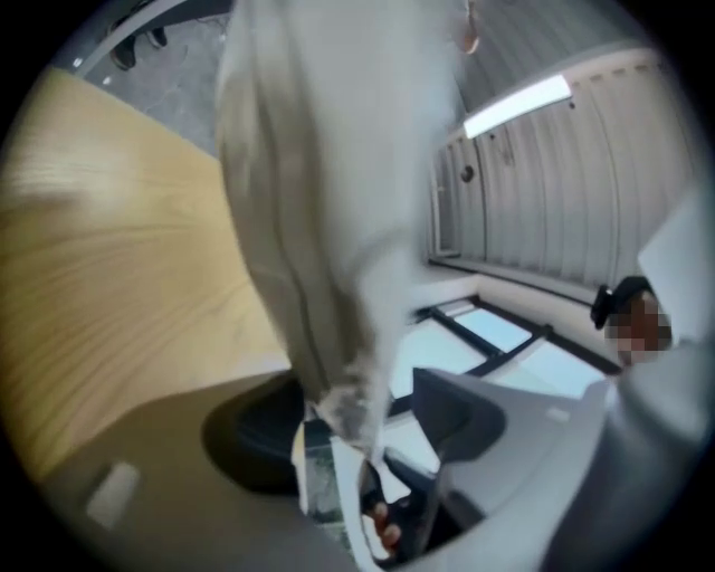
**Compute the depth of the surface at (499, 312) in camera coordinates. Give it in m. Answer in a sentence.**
The surface at (499, 312) sits about 1.51 meters away.

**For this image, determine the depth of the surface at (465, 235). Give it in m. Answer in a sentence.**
I'd estimate 2.21 meters.

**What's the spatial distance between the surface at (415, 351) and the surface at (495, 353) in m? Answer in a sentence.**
It's about 0.62 meters.

